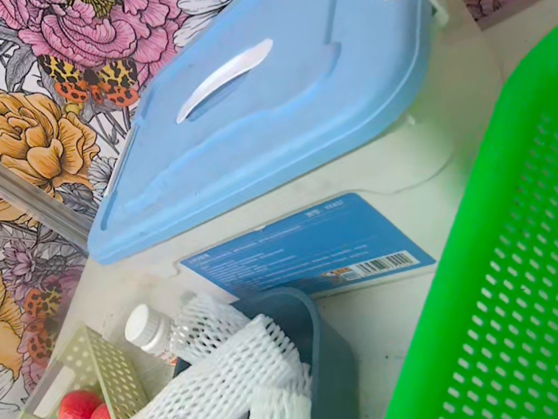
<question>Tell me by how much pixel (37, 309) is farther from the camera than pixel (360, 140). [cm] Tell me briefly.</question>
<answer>The depth gap between pixel (360, 140) and the farther pixel (37, 309) is 59.0 centimeters.</answer>
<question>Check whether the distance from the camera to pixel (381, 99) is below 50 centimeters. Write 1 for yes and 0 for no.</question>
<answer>1</answer>
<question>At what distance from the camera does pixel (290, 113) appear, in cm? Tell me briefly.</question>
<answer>Pixel (290, 113) sits 30.9 centimeters from the camera.</answer>
